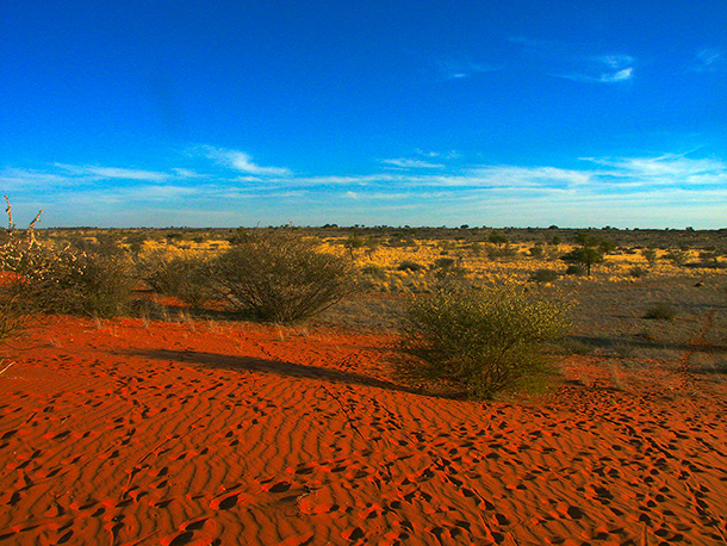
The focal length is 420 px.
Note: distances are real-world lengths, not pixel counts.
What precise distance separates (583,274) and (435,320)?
89.4 feet

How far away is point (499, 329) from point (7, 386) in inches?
303

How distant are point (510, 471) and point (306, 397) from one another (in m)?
3.25

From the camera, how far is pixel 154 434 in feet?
16.3

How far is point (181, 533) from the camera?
335 cm

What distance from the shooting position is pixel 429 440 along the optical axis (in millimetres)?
5613

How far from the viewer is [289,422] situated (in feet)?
18.5

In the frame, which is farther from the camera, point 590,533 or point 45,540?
point 590,533

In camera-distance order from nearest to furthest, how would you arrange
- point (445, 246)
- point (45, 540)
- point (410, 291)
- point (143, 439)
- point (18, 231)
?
point (45, 540) → point (143, 439) → point (18, 231) → point (410, 291) → point (445, 246)

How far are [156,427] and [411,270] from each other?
28012 millimetres

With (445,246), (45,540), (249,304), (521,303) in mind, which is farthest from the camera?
(445,246)

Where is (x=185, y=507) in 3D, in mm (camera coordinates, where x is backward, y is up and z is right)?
(-3674, -2034, -1547)

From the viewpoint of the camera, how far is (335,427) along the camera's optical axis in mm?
5668

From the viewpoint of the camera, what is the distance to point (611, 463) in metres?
5.44

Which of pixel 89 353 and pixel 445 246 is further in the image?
pixel 445 246

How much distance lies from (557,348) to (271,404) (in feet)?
18.1

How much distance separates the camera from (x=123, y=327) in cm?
1252

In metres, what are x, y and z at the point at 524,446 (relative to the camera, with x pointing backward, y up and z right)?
(-5.70, -2.34, 2.18)

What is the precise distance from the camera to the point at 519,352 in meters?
7.65

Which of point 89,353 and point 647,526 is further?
point 89,353

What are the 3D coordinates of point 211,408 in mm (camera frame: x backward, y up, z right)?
(-5871, -1878, -2109)

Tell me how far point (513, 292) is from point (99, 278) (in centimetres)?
1252

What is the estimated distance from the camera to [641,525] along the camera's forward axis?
409 cm
